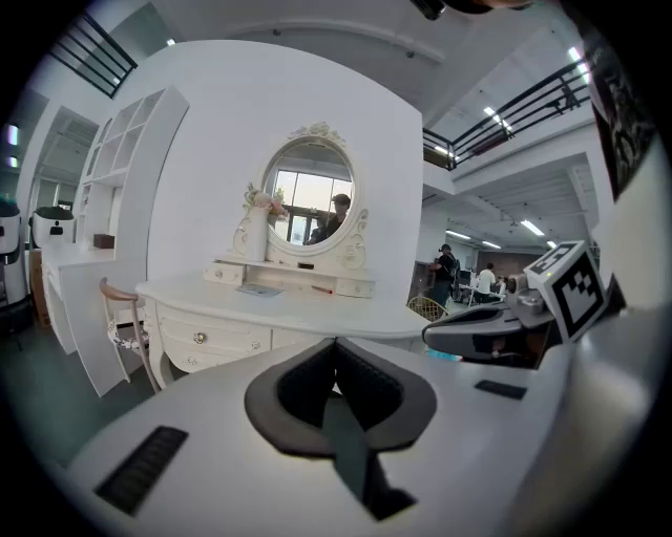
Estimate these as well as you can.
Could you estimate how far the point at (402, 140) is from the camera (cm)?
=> In camera coordinates, the point at (402, 140) has a depth of 77.3cm.
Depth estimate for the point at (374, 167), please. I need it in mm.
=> Measured from the camera, the point at (374, 167) is 752mm away.
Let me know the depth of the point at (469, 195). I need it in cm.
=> The point at (469, 195) is at a depth of 237.4cm.
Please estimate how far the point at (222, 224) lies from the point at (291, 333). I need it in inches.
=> The segment joining the point at (222, 224) and the point at (291, 333) has a length of 26.5in.
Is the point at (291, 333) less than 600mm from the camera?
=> yes
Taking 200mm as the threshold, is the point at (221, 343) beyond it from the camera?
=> yes
